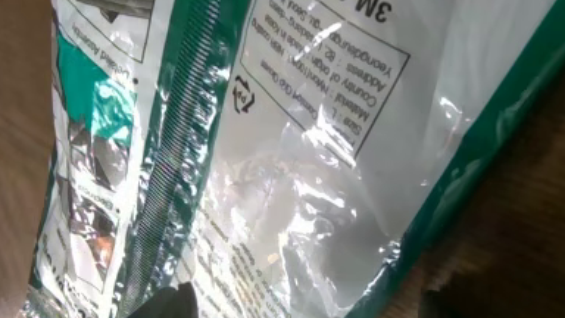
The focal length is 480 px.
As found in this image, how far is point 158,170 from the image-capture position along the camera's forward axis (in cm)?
13.3

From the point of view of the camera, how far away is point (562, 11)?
0.064 m

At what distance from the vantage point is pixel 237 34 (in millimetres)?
99

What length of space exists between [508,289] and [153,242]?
0.099 m

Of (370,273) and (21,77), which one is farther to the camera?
(21,77)

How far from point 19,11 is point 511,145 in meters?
0.205

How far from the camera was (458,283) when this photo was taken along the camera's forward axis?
0.094 m

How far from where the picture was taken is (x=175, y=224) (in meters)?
0.135

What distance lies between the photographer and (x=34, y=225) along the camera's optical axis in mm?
252

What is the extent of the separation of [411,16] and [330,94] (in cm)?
2.1

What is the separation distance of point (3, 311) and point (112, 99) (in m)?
0.278

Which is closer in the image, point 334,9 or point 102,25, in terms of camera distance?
point 334,9

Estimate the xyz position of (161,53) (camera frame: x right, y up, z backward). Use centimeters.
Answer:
(-2.9, 2.6, -11.7)

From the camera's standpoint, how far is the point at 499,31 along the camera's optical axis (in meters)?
0.068

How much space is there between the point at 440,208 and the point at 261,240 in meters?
0.045

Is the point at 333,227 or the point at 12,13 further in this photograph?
the point at 12,13

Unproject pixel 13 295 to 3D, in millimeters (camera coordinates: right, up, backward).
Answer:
(-171, -86, -311)

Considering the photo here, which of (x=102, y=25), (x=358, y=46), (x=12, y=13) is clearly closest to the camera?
(x=358, y=46)

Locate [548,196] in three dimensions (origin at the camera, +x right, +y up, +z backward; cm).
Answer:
(4.5, -0.6, -7.9)

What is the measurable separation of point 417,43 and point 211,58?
0.161 ft

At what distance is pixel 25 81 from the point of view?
21.6 cm

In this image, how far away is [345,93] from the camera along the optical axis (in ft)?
0.283

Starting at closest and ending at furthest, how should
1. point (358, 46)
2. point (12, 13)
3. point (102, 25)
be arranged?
point (358, 46), point (102, 25), point (12, 13)
